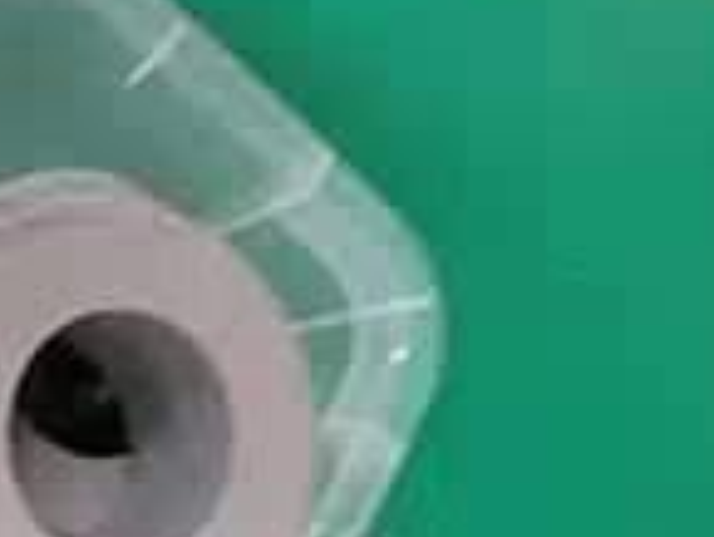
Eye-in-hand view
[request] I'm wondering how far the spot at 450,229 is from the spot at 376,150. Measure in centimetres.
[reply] About 4.9 centimeters.
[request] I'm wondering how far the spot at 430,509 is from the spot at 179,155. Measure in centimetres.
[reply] About 23.6 centimeters.
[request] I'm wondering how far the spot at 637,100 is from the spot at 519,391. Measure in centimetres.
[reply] About 17.3 centimeters.
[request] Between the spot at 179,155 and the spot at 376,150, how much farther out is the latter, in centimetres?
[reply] About 20.4 centimeters.
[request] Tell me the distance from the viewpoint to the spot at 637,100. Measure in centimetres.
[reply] About 57.5 centimeters.
